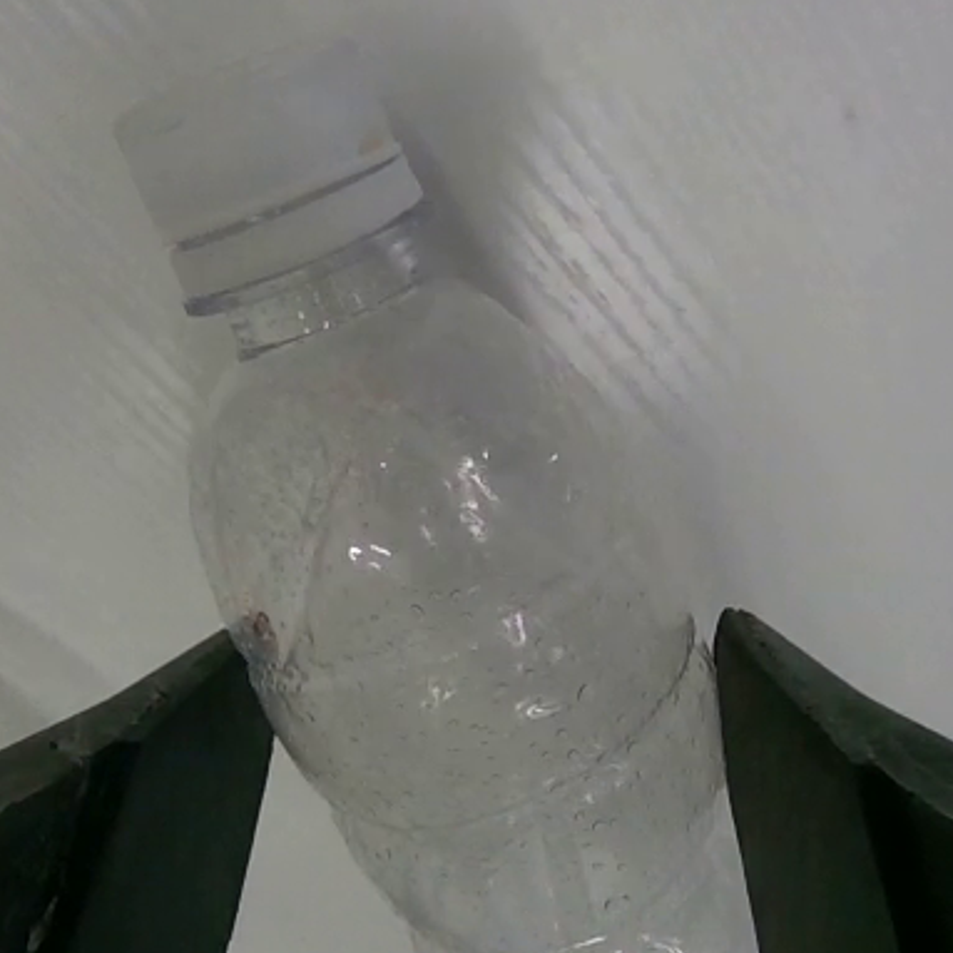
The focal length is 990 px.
The vertical direction in the picture that takes the white cap at column 264, row 162 to the bottle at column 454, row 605 is down.
The bottle sits, compared with the white cap at column 264, row 162, to the right in the photo.
